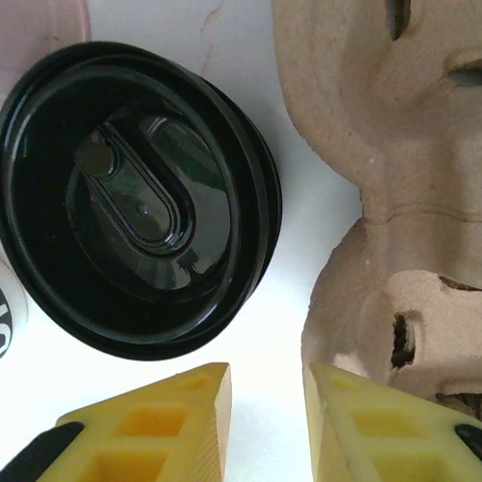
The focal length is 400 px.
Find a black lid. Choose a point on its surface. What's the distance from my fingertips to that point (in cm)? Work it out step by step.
Where the fingertips would meet: pixel (269, 382), depth ~ 9.4 cm
Black lid: pixel (136, 183), depth ~ 12.4 cm
Forward = object depth - fingertip depth = 12.4 - 9.4 = 3.0 cm
Right of the fingertips ~ -4.2 cm
Down from the fingertips ~ -5.2 cm
Straight-line distance = sqrt(forward**2 + right**2 + down**2) = sqrt(3.0**2 + (-4.2)**2 + (-5.2)**2) = 7.3 cm
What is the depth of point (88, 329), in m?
0.127
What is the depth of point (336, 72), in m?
0.084
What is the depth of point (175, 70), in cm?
9.5
